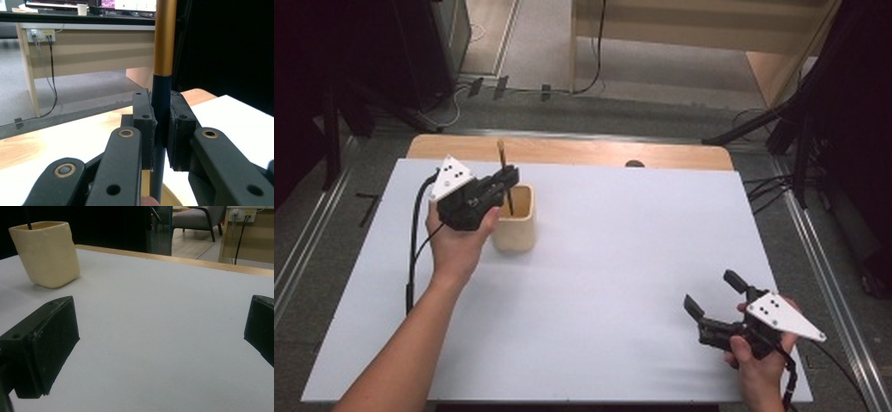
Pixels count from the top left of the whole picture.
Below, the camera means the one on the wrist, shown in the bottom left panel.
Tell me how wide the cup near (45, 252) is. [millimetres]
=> The cup near (45, 252): about 101 millimetres.
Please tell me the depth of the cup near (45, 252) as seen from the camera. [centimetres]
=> It's roughly 32.6 centimetres from the lens.
